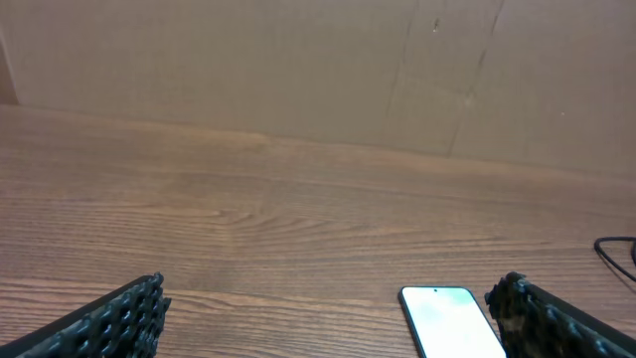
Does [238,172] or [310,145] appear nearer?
[238,172]

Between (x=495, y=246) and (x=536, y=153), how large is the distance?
35.7 centimetres

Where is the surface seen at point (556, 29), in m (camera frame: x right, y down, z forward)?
(0.407, -0.258, 0.546)

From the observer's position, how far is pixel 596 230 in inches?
18.86

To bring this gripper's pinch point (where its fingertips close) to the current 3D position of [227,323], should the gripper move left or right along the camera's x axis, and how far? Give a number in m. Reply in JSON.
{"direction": "left", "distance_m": 0.076}

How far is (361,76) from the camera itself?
572mm

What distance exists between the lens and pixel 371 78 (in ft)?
1.884

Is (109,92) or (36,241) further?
(109,92)

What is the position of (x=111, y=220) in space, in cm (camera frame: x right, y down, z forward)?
(-23.1, 4.5, 35.8)

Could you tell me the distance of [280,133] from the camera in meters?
0.615

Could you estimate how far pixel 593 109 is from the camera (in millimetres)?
617

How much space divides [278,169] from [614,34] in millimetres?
621

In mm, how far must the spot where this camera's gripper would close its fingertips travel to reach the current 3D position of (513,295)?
55

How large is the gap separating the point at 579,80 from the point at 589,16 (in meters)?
0.107

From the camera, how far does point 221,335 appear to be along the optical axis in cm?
25.9

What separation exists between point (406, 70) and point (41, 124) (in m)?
0.626

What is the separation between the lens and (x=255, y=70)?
0.560 m

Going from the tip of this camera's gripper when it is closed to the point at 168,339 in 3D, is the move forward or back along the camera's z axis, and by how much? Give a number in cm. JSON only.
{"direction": "forward", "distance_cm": 15.5}

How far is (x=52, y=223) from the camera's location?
341mm

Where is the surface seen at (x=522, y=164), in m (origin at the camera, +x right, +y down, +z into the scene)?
(0.418, -0.032, 0.659)

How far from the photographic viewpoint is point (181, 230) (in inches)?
14.12

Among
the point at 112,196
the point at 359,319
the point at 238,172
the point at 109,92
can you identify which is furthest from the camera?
the point at 109,92

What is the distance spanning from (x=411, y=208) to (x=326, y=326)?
0.237 m

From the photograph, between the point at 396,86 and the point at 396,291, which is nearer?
the point at 396,291

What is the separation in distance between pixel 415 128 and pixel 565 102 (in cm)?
28.8

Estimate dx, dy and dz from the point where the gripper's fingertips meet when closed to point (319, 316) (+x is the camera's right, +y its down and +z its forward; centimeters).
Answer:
(0.1, 8.8, 19.2)

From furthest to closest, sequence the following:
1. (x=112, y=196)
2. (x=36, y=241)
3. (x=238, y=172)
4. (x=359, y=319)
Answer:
(x=238, y=172) → (x=112, y=196) → (x=36, y=241) → (x=359, y=319)
